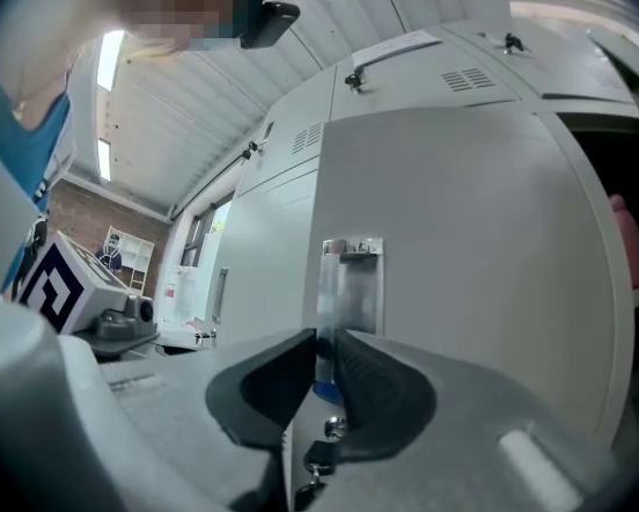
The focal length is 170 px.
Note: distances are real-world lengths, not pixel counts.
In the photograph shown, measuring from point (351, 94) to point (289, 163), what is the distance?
0.617 feet

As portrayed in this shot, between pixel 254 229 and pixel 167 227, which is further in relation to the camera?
pixel 167 227

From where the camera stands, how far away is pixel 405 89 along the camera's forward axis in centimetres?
18.4

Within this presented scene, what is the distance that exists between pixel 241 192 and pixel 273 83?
63.09 inches

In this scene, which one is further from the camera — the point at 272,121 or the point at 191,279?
the point at 191,279

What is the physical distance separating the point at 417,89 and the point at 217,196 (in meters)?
3.062

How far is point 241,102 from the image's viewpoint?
1.308m

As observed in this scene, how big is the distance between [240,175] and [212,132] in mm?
645

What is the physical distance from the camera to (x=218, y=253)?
37.1 cm

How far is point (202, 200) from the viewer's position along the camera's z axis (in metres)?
2.671

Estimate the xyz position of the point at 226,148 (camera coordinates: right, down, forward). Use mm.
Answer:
(-1248, -1386, 1914)

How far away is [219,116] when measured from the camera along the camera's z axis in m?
1.436

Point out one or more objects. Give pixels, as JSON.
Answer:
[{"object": "bright metal handle", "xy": [349, 275]}, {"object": "open grey locker door", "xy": [476, 234]}]

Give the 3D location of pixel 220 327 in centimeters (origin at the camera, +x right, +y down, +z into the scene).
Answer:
(-18.1, 13.3, 29.1)

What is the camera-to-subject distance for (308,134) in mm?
293

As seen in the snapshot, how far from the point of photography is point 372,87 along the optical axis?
228 mm

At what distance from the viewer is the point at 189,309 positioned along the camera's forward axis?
3.814ft

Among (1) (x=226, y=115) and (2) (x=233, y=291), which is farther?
(1) (x=226, y=115)
